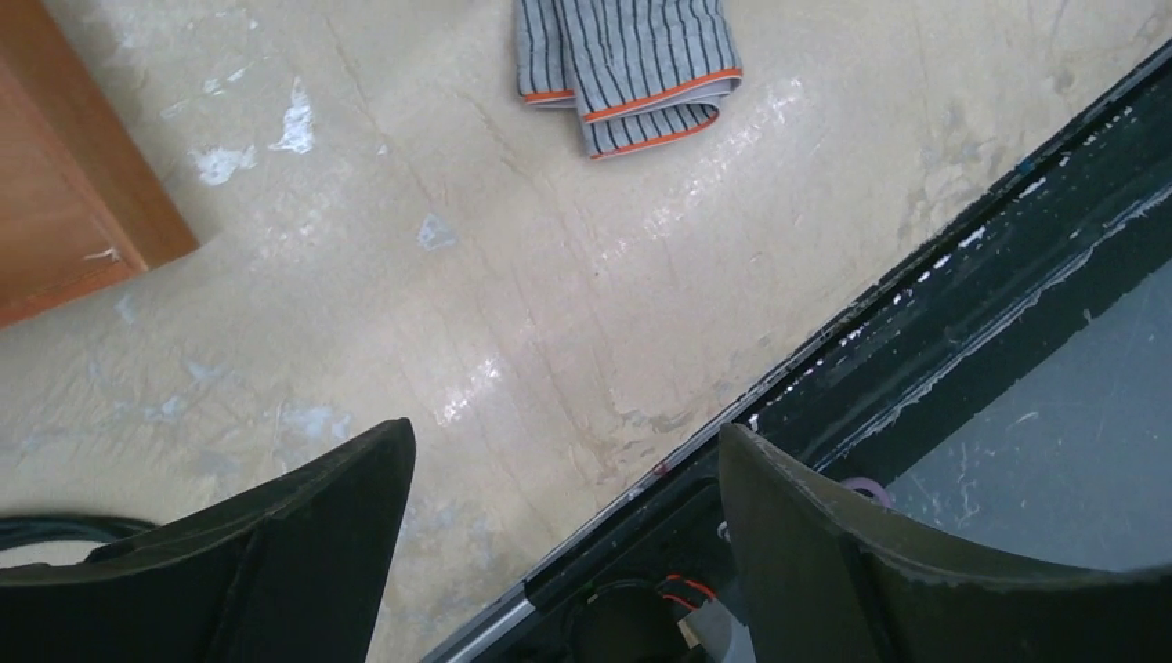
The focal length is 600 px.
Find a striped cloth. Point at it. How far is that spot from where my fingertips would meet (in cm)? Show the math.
Where the fingertips would meet: pixel (564, 433), depth ≈ 14.8 cm
Striped cloth: pixel (632, 61), depth ≈ 24.7 cm
Ahead = object depth − fingertip depth = 24.7 − 14.8 = 9.9 cm
Right of the fingertips ≈ 2.3 cm
Down from the fingertips ≈ -13.8 cm
Distance = √(ahead² + right² + down²) = √(9.9² + 2.3² + (-13.8)²) = 17.1 cm
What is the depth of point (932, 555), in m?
0.069
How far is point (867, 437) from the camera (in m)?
0.369
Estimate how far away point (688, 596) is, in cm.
37.5
